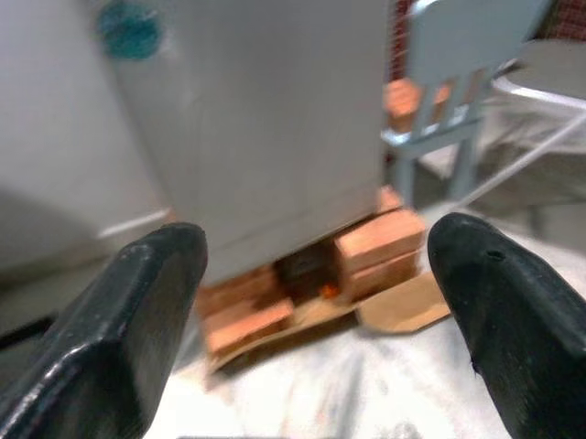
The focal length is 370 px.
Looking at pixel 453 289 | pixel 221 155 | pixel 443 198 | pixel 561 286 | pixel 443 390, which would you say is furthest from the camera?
pixel 443 198

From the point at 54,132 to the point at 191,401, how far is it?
69.6cm

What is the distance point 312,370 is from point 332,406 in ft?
0.274

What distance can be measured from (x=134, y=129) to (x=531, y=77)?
34.69 inches

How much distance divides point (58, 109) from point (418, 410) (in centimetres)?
102.0

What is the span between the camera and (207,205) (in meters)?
0.609

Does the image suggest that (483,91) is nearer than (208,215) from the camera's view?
No

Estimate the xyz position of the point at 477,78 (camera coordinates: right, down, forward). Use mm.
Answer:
(420, -327, 858)

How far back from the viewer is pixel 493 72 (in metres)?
0.859

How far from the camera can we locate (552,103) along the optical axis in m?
0.806

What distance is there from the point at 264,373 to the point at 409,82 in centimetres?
69.3

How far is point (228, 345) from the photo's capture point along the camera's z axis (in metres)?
0.809

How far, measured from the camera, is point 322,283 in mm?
954

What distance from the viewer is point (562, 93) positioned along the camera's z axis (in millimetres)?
816

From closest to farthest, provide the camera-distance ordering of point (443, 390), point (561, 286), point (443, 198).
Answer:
point (561, 286)
point (443, 390)
point (443, 198)

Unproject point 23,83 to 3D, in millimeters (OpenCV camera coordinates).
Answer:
(-594, -295, 807)

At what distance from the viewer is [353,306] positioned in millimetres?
828

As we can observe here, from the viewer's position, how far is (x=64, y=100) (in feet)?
2.787

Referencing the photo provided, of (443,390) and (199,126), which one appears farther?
(443,390)

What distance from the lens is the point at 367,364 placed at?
80.5 centimetres

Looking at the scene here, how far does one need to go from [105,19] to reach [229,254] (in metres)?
0.424

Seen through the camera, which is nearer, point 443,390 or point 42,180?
point 443,390

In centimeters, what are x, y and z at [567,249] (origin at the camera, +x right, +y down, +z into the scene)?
(70.2, 7.9, 95.8)
